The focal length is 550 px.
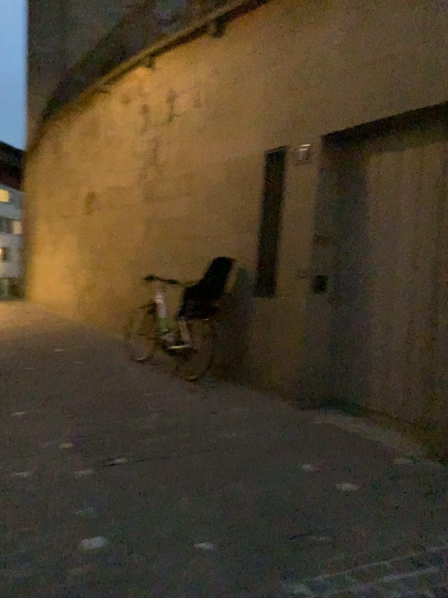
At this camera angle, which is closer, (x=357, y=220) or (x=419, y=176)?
(x=419, y=176)

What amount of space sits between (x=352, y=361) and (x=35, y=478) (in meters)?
2.63

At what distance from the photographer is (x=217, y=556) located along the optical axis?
2464 millimetres

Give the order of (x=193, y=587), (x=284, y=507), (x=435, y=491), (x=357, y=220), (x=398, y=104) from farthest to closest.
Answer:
(x=357, y=220) > (x=398, y=104) > (x=435, y=491) > (x=284, y=507) > (x=193, y=587)

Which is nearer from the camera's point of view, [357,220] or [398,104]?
[398,104]

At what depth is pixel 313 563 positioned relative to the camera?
2419 millimetres

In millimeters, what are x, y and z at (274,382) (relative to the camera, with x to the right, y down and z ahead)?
(452, 749, 4986)

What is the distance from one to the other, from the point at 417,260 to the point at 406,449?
1.36 m

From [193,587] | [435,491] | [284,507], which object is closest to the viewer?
[193,587]

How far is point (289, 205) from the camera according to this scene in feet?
16.1

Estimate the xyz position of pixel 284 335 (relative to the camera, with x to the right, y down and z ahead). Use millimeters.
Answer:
(536, 323, 4903)

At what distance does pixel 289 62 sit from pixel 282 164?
90cm

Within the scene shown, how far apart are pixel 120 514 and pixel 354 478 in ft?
4.67

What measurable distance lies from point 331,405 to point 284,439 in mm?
964

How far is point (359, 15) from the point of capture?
4260 millimetres

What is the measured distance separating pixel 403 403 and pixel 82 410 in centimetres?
259

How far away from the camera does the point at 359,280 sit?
4.55 m

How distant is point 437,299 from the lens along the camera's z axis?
3.92 m

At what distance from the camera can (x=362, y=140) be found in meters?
4.51

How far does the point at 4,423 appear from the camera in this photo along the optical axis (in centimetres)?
428

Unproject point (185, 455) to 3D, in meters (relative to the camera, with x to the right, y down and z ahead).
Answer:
(-0.26, 1.05, 3.72)

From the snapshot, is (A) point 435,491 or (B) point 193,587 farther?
(A) point 435,491

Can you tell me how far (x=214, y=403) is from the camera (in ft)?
16.2
